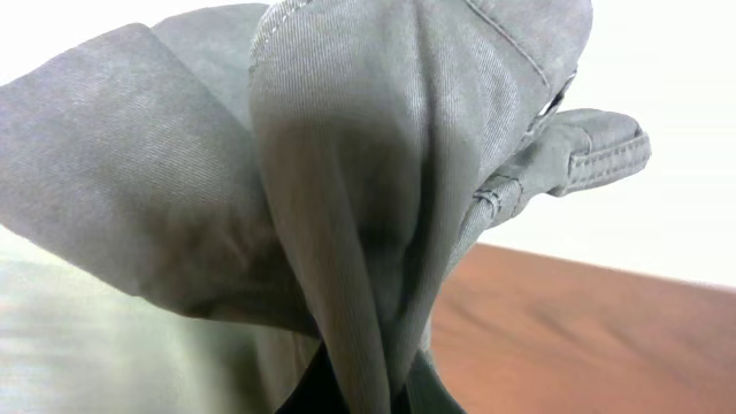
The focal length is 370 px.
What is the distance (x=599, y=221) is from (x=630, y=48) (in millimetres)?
212

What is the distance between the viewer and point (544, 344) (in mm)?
413

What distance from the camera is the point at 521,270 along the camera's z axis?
479mm

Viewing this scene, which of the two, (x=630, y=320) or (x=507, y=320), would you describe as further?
(x=630, y=320)

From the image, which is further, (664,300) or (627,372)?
(664,300)

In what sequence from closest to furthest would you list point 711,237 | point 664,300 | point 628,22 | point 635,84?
point 628,22 → point 635,84 → point 711,237 → point 664,300

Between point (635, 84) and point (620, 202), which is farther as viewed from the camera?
point (620, 202)

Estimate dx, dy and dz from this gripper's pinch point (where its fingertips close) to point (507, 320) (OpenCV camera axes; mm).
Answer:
(157, 95, 329)

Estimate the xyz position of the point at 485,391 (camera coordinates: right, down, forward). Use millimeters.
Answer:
(112, 179, 362)

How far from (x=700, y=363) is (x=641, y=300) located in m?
0.088

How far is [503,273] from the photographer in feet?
1.537

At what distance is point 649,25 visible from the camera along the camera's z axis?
287mm

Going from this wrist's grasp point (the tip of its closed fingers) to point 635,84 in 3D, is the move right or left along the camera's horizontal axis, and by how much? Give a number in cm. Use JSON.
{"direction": "right", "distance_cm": 23.1}

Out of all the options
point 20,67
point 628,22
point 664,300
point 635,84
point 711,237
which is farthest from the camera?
point 664,300

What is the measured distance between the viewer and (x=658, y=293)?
0.508 meters

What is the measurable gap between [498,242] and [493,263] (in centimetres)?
3.0

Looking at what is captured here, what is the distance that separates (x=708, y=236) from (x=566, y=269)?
16.3 centimetres

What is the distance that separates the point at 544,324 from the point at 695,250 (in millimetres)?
229

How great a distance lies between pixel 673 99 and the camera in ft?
1.076

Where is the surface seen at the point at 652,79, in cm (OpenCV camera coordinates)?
(24.2, -10.9, 31.7)

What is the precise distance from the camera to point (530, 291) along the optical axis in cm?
45.9

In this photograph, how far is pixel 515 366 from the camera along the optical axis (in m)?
0.388

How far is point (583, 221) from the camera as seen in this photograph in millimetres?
443

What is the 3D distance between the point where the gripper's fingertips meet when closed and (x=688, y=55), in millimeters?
366

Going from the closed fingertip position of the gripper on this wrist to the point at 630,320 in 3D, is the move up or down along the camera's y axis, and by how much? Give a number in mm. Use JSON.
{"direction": "down", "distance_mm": 108}

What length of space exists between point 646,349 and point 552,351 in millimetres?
133

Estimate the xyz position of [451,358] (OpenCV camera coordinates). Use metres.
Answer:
(0.082, 0.153, 0.377)
